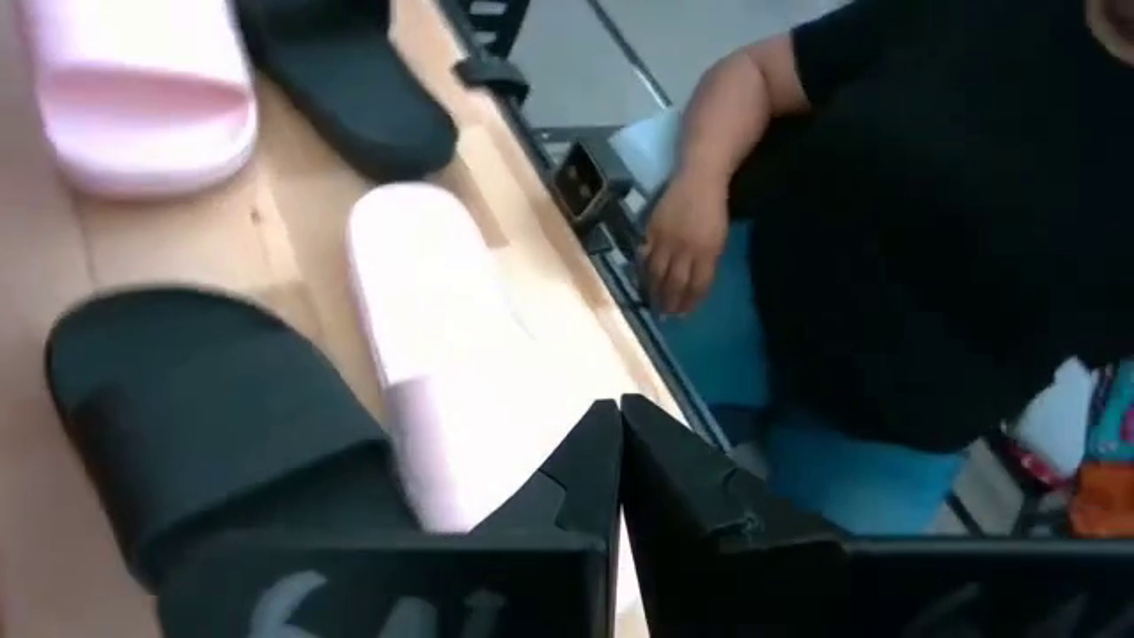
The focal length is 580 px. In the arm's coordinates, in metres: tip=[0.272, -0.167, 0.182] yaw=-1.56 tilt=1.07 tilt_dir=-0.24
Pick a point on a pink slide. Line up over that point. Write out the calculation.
Pink slide: pixel (144, 78)
Spot straight below the gripper: (420, 617)
Gap right in the picture ≈ -0.190 m
Gap up in the picture ≈ 0.228 m
Picture right, in the arm's axes = (cos(yaw), sin(yaw)) = (cos(-1.56), sin(-1.56)) = (0.011, -1.000)
Picture up, in the arm's axes = (-sin(yaw), cos(yaw)) = (1.000, 0.011)
Move = gap right × picture right + gap up × picture up = -0.190 × (0.011, -1.000) + 0.228 × (1.000, 0.011) = (0.226, 0.193) m
Goal = tip + move = (0.272, -0.167) + (0.226, 0.193) = (0.498, 0.026) m
Length of the move = √(0.226² + 0.193²) = 0.297 m
Already lined up (within 0.02 m)? 0.297 ≥ 0.02, so no
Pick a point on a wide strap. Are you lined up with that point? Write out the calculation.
Wide strap: pixel (190, 435)
Spot straight below the gripper: (420, 617)
Gap right in the picture ≈ -0.100 m
Gap up in the picture ≈ 0.040 m
Picture right, in the arm's axes = (cos(yaw), sin(yaw)) = (cos(-1.56), sin(-1.56)) = (0.011, -1.000)
Picture up, in the arm's axes = (-sin(yaw), cos(yaw)) = (1.000, 0.011)
Move = gap right × picture right + gap up × picture up = -0.100 × (0.011, -1.000) + 0.040 × (1.000, 0.011) = (0.039, 0.100) m
Goal = tip + move = (0.272, -0.167) + (0.039, 0.100) = (0.311, -0.067) m
Length of the move = √(0.039² + 0.100²) = 0.107 m
Lined up (within 0.02 m)? 0.107 ≥ 0.02, so no
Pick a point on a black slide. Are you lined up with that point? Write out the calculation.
Black slide: pixel (231, 442)
Spot straight below the gripper: (420, 617)
Gap right in the picture ≈ -0.087 m
Gap up in the picture ≈ 0.040 m
Picture right, in the arm's axes = (cos(yaw), sin(yaw)) = (cos(-1.56), sin(-1.56)) = (0.011, -1.000)
Picture up, in the arm's axes = (-sin(yaw), cos(yaw)) = (1.000, 0.011)
Move = gap right × picture right + gap up × picture up = -0.087 × (0.011, -1.000) + 0.040 × (1.000, 0.011) = (0.039, 0.087) m
Goal = tip + move = (0.272, -0.167) + (0.039, 0.087) = (0.311, -0.080) m
Length of the move = √(0.039² + 0.087²) = 0.095 m
Lined up (within 0.02 m)? 0.095 ≥ 0.02, so no
